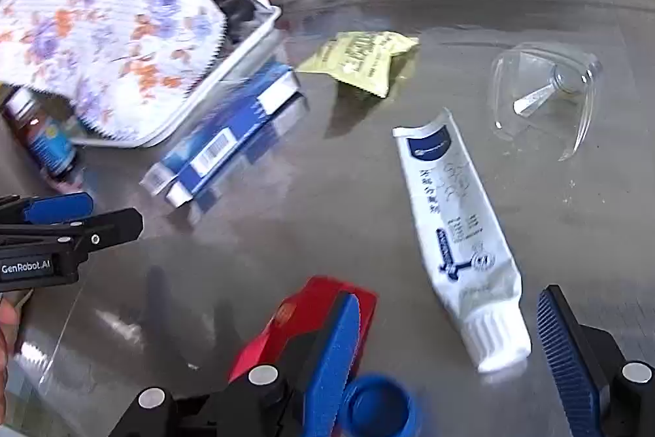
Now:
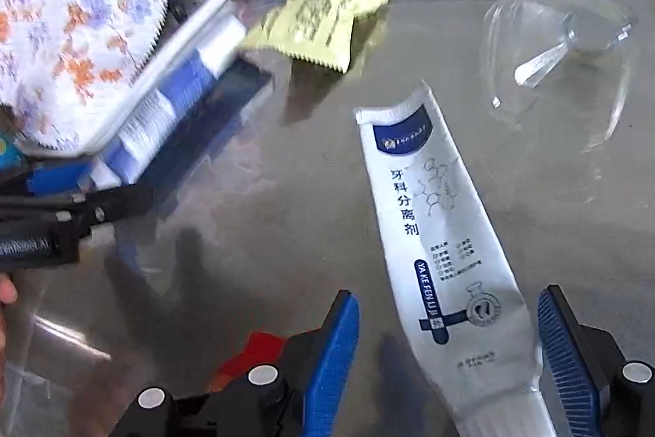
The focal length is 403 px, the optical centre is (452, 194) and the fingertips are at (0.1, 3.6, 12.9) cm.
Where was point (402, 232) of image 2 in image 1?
[428, 211]
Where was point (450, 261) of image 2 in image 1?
[461, 230]
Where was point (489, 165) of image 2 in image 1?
[493, 171]
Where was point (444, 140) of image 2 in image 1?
[460, 151]
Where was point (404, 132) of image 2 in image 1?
[431, 144]
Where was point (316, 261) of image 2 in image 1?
[352, 244]
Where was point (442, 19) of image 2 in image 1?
[462, 61]
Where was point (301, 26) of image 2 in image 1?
[350, 59]
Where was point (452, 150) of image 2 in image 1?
[465, 158]
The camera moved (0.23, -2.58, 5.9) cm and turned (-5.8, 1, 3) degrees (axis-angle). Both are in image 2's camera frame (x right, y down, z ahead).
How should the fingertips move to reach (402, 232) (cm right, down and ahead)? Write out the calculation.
Same point in image 1: (428, 211)
Lens distortion: small
Corrected for the turn = (428, 211) rotated by (5.8, -1, -3) degrees = (421, 172)
Shift in y = 172 - 232 = -60 px
Pixels from centre = 172 - 194 = -22 px
Depth = (focal length · move down - pixels from centre · move ahead) / shift = (403 · (-2.58) - (-22) · 5.9) / (-60) = (-1039.74 - (-129.8)) / (-60) = -909.94 / (-60) = 15.2 cm
Right of the camera = (x - centre x) · depth / focal length = (402 - 452) · 15.2 / 403 = -1.9 cm
Down from the camera = (y - centre y) · depth / focal length = (232 - 194) · 15.2 / 403 = 1.4 cm
From the fingertips = (right, down, depth) - fingertips = (-1.9, 1.4, 15.2) - (0.1, 3.6, 12.9) = (-2.0, -2.2, 2.3) cm
Is that point where the fingertips would close? no
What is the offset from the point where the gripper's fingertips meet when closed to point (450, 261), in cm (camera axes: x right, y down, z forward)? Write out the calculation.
Same point in image 1: (461, 230)
Lens distortion: small
Corrected for the turn = (461, 230) rotated by (5.8, -1, -3) degrees = (455, 189)
Shift in y = 189 - 261 = -72 px
Pixels from centre = 189 - 194 = -5 px
Depth = (focal length · move down - pixels from centre · move ahead) / shift = (403 · (-2.58) - (-5) · 5.9) / (-72) = (-1039.74 - (-29.5)) / (-72) = -1010.24 / (-72) = 14.0 cm
Right of the camera = (x - centre x) · depth / focal length = (450 - 452) · 14.0 / 403 = -0.1 cm
Down from the camera = (y - centre y) · depth / focal length = (261 - 194) · 14.0 / 403 = 2.3 cm
From the fingertips = (right, down, depth) - fingertips = (-0.1, 2.3, 14.0) - (0.1, 3.6, 12.9) = (-0.2, -1.3, 1.1) cm
Is that point where the fingertips would close? maybe
